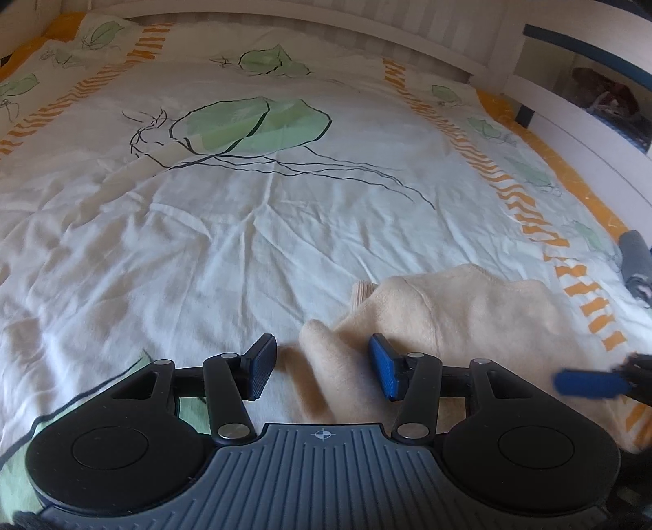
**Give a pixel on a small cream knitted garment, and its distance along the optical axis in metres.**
x=468, y=319, 0.163 meters

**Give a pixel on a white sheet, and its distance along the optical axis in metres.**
x=245, y=229, 0.206 meters

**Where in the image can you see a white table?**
This image doesn't seem to have a white table in it.

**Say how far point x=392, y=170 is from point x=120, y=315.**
Looks like 0.305 meters.

